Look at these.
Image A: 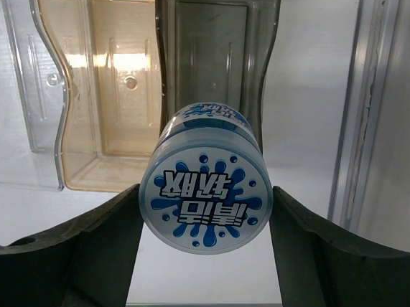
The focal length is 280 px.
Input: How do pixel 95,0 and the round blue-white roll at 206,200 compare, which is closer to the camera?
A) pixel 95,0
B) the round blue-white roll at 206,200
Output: B
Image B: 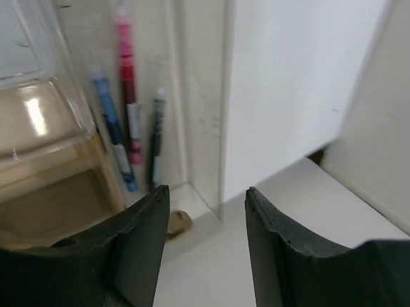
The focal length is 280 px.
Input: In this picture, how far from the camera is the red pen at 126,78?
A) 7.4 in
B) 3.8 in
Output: A
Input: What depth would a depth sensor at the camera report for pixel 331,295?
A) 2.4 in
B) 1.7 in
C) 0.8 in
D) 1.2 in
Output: B
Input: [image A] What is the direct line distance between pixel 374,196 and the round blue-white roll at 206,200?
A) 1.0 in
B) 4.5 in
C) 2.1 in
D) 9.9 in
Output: D
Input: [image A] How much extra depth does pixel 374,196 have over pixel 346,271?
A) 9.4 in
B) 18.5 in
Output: A
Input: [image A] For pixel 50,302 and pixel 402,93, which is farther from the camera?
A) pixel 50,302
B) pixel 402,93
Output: B
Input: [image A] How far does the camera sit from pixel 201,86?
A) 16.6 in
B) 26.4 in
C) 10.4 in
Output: C
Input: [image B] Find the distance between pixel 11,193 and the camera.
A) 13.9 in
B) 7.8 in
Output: B
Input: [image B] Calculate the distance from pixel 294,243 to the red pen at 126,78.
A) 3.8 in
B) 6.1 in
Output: B
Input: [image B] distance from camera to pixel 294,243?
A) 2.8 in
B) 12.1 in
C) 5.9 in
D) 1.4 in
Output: A
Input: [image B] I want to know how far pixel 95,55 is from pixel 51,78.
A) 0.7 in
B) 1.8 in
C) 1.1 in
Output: C
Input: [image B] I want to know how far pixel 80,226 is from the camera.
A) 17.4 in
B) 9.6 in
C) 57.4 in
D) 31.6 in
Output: B
